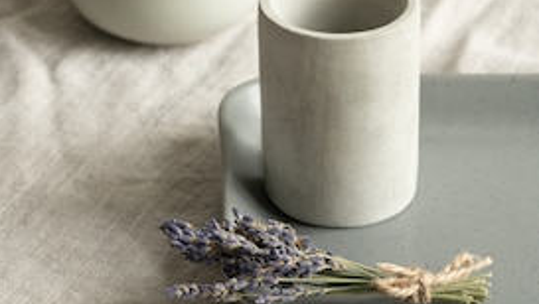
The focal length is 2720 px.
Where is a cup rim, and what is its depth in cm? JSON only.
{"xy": [338, 34], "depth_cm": 121.0}
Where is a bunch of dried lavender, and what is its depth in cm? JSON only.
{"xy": [308, 267], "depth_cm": 116.3}
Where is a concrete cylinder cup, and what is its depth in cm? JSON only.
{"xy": [340, 95], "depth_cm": 119.8}
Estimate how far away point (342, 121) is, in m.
1.20
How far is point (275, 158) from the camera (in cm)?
123.3
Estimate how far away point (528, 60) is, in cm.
137.9
